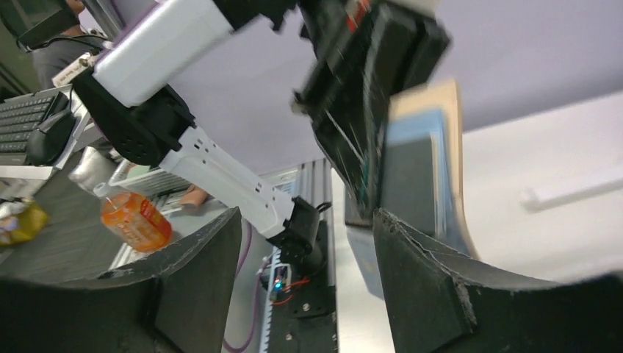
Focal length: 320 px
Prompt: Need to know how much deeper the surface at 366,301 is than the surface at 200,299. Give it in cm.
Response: 41.8

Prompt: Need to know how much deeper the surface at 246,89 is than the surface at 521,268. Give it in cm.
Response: 24.1

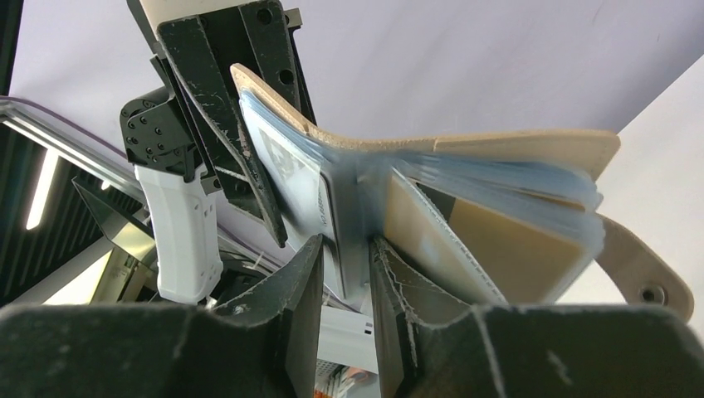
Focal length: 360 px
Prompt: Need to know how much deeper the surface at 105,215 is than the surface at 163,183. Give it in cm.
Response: 33.1

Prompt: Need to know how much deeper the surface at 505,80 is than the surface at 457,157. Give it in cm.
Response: 45.4

